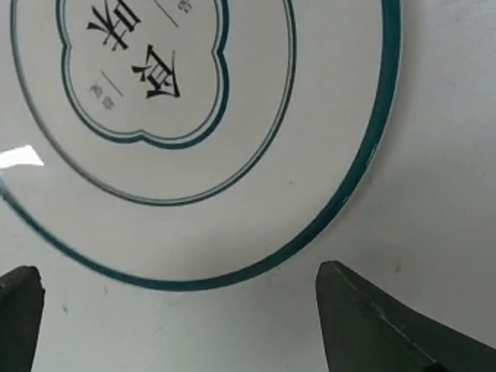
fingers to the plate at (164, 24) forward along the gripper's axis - 10.0 cm.
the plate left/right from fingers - Left: 0.7 cm.
